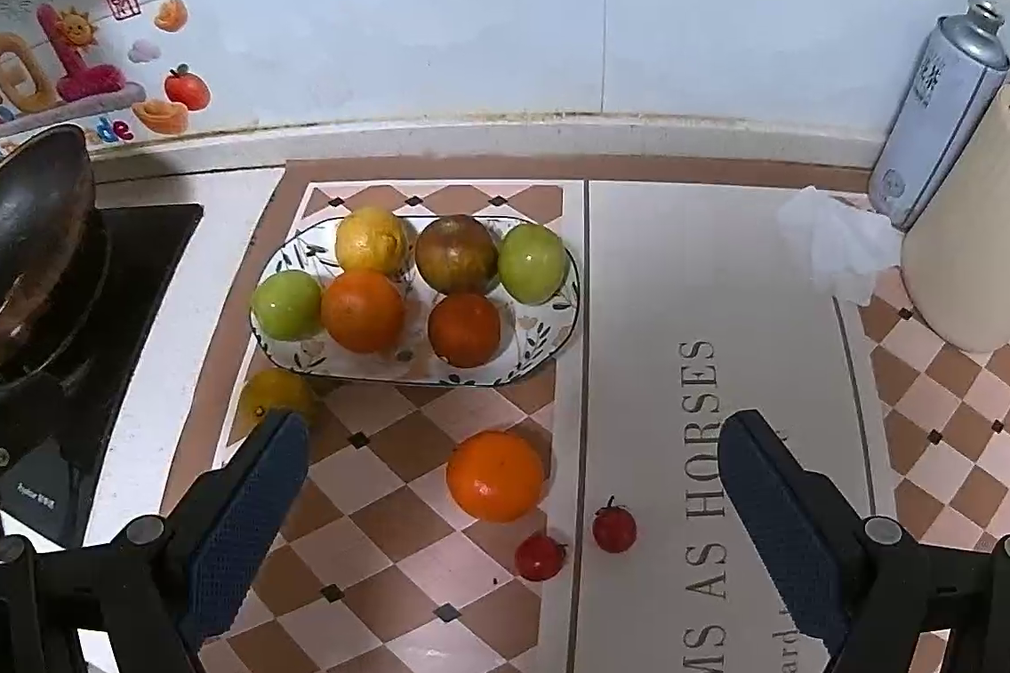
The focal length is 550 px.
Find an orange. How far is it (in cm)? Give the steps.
Position in the image: (495, 476)
Opposite edges: (445, 476), (547, 476)
Size in pixels = 547 − 445 = 102 px
Actual size ≈ 6.4 cm
Depth = focal length × actual size ÷ size in pixels = 550 × 6.4 ÷ 102 = 34.5 cm
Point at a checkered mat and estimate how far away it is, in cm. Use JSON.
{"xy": [373, 558], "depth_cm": 33.2}
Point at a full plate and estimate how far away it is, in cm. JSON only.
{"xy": [566, 318], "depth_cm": 40.6}
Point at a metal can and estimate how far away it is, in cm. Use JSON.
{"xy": [938, 114], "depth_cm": 35.7}
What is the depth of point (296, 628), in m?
0.300
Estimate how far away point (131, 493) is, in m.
0.359
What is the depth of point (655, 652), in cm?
27.9
